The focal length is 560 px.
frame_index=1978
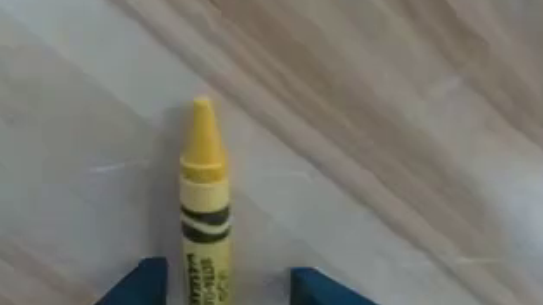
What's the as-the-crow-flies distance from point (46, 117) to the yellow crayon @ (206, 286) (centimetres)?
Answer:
4.1 cm.
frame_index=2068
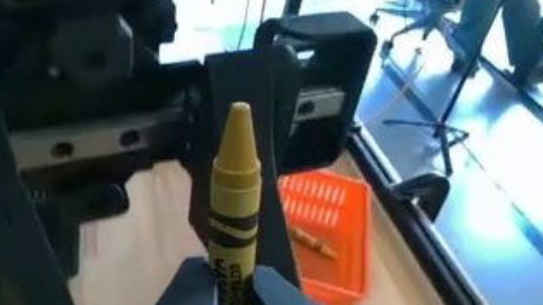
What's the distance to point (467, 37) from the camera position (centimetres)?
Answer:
310.8 cm.
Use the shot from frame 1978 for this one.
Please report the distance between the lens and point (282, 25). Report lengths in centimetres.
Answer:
8.5 cm.
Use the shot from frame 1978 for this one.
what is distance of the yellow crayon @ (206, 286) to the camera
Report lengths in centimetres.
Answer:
10.0 cm.
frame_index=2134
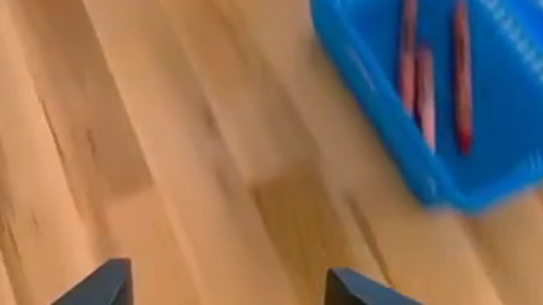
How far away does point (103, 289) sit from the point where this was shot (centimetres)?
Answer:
8.4 cm.
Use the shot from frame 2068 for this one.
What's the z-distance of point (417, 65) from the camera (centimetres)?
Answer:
325.3 cm.
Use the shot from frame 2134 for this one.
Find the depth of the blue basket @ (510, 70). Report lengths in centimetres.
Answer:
32.8 cm.
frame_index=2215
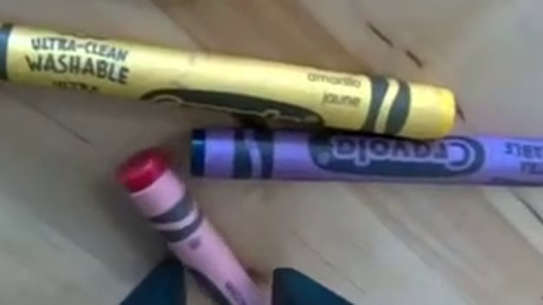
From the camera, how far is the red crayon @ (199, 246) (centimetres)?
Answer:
9.8 cm.
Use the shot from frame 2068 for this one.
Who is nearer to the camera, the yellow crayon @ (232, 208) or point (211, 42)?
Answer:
The yellow crayon @ (232, 208).
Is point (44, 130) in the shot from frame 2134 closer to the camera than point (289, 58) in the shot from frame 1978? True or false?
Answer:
False.
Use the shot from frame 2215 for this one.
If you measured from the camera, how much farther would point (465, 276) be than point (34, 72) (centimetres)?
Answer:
3.7 cm.
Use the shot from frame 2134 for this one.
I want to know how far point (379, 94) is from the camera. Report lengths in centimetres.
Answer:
27.2 cm.
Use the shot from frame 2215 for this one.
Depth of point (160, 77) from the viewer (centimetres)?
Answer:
8.2 cm.
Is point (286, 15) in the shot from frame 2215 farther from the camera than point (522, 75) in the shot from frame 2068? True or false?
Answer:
False.
